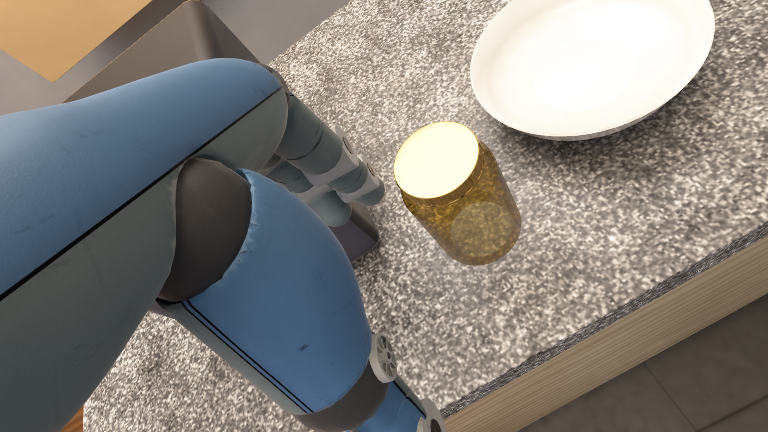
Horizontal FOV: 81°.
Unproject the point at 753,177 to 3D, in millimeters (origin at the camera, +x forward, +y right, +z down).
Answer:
(443, 362, -38)

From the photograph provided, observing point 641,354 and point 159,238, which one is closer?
point 159,238

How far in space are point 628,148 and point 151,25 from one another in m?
1.818

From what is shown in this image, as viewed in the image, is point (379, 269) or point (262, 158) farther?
point (379, 269)

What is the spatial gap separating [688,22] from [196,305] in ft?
1.983

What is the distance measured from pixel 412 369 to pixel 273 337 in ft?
1.367

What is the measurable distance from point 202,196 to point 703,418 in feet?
4.598

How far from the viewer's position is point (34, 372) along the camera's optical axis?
71 mm

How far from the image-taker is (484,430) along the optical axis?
107.6 centimetres

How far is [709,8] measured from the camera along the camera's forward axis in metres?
0.476

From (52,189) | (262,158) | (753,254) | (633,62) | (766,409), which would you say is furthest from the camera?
(766,409)

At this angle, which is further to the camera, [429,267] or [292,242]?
[429,267]

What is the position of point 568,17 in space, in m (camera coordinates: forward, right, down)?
(0.608, 0.248, -0.267)

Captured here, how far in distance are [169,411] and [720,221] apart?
711mm

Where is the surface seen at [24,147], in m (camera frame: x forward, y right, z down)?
(0.081, -0.065, -0.012)

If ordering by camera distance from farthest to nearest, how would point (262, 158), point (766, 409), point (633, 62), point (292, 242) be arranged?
point (766, 409) > point (633, 62) > point (262, 158) > point (292, 242)

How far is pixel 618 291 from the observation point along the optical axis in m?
0.451

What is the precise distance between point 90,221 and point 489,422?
1.092 meters

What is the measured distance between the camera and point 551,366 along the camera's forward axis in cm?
84.5

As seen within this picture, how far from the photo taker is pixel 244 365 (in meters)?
0.127

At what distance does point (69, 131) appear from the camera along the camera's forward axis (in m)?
0.090

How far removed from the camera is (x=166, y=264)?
9.9 centimetres

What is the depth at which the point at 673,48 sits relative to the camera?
0.520 meters
